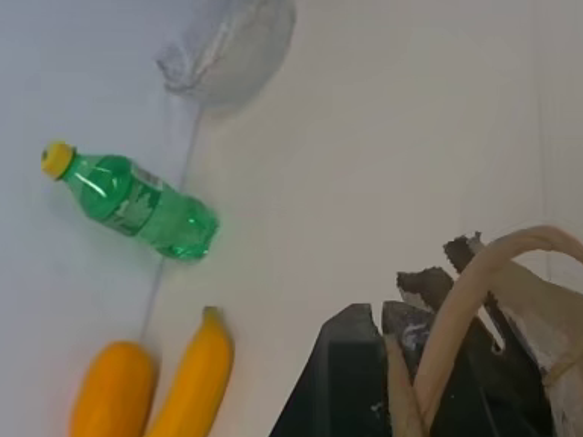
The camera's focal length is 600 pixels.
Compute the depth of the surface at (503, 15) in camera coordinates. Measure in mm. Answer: ~420 mm
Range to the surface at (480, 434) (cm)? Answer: ~6.0 cm
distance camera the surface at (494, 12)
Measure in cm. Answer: ~42.9 cm
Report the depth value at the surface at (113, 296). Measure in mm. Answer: ~572 mm
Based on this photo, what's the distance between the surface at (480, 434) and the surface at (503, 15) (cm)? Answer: ~41.6 cm
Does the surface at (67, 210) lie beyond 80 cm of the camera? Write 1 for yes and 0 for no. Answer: 0
